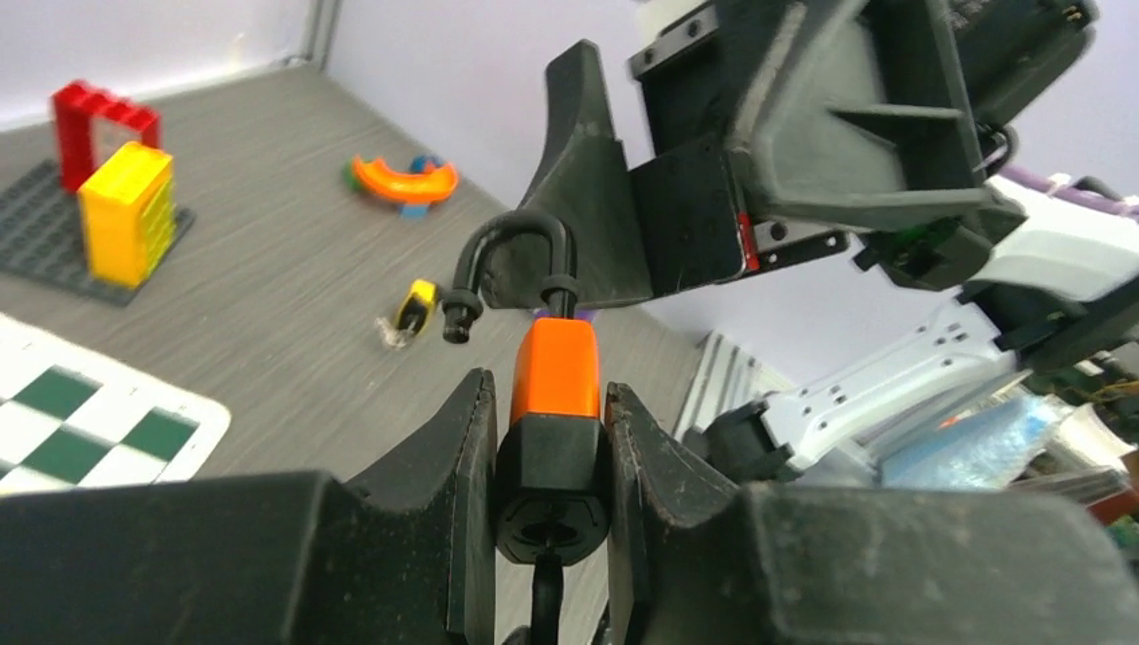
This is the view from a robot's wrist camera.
Which is further off, the orange padlock at (556,374) or the red arch at (100,114)?
The red arch.
What would you say the width of the orange padlock at (556,374) is? Roughly is fine.
18 millimeters.
dist the yellow brick at (122,214) to the dark baseplate at (42,229)? Roughly is fine.
119 millimeters.
What's the straight distance from the orange padlock at (556,374) over to the red arch at (100,114)? Roughly is fine.
540 millimeters.
Depth of the yellow brick at (122,214) from the viewer? Roughly is fine.
431 millimeters.
The dark baseplate at (42,229) is how far from the camera? Roughly is fine.
482 millimeters.
